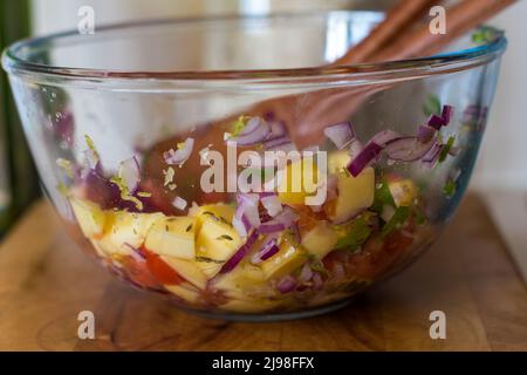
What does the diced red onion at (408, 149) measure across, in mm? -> 10
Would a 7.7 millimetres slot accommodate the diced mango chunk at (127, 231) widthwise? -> nope
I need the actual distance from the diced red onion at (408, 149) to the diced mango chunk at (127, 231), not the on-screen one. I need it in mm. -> 129
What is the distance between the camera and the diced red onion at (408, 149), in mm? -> 562
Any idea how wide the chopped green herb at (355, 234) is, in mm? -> 10
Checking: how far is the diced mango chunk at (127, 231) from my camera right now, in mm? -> 571
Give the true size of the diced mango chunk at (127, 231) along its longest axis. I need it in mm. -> 31
